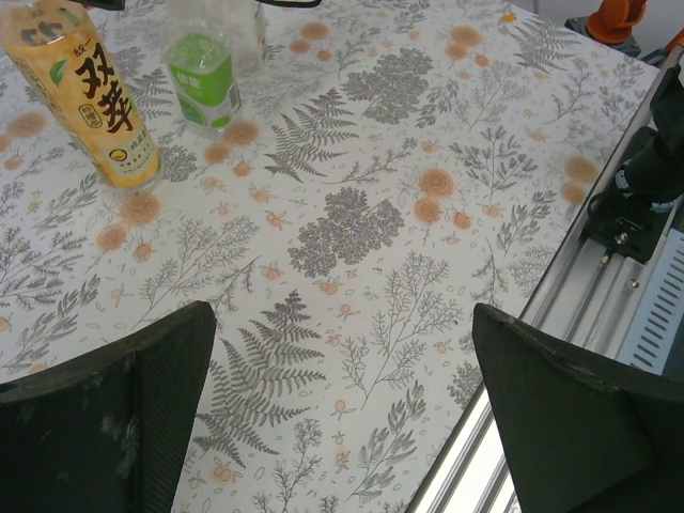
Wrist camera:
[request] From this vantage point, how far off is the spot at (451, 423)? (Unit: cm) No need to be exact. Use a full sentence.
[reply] The range from the camera to the spot at (451, 423) is 36 centimetres.
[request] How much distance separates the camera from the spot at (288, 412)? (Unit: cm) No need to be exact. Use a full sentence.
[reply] In this image, the depth of the spot at (288, 412) is roughly 36 centimetres.
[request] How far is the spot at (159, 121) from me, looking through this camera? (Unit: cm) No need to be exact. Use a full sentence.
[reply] The camera is separated from the spot at (159, 121) by 50 centimetres.
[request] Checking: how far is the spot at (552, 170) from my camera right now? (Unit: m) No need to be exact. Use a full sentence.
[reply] The distance between the lens and the spot at (552, 170) is 0.50 metres.
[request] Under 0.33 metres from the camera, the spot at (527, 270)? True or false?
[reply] false
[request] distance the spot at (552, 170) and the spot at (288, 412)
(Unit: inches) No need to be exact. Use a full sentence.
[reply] The actual distance between the spot at (552, 170) and the spot at (288, 412) is close to 16 inches.
